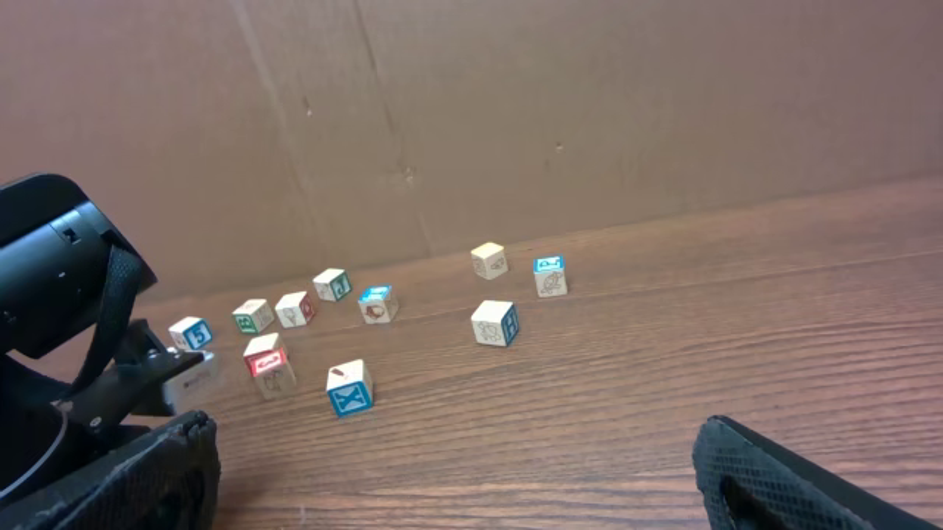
Along where the gripper points, the separation between its tips and the blue-mark cube at x=348, y=376 is 0.25 m.
Relative to my fingers, the blue-mark cube at x=348, y=376 is on my left.
